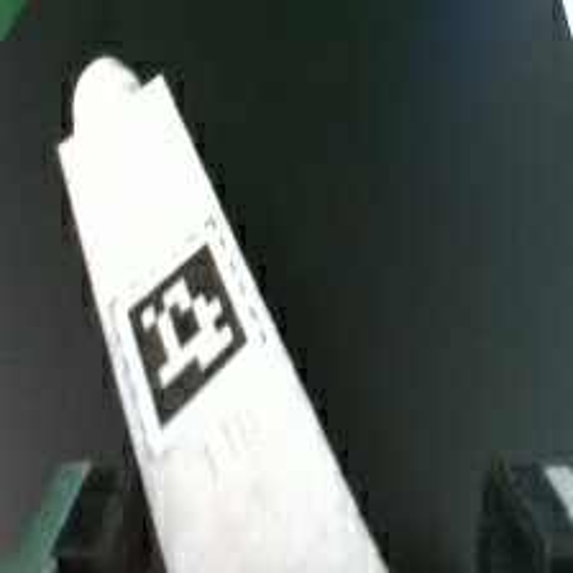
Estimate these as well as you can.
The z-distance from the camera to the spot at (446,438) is 4in.
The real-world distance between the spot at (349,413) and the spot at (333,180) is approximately 2in.
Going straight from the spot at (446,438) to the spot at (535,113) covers 4in.
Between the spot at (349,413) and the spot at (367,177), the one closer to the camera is the spot at (349,413).
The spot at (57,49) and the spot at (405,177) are 6in apart.
